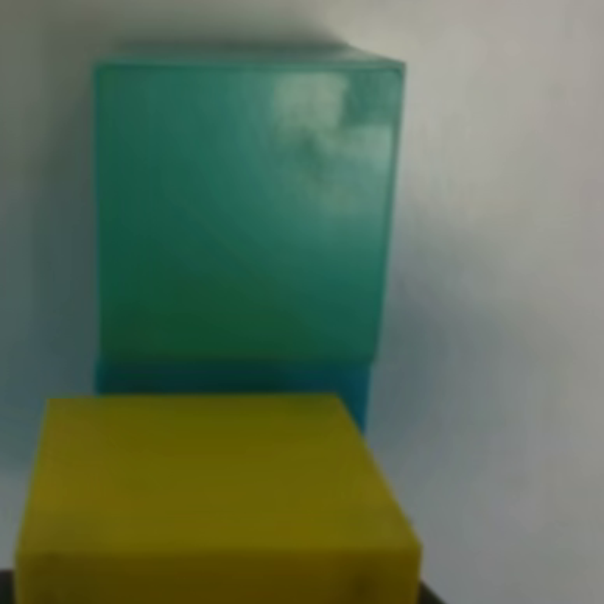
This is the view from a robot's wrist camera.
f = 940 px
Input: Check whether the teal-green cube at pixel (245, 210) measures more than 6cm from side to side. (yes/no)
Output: No.
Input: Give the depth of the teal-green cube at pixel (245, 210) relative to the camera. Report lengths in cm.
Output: 13.8cm.
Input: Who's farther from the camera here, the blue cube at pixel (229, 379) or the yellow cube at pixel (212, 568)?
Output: The blue cube.
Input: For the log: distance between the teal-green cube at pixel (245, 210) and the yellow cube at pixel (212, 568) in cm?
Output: 5.9cm.
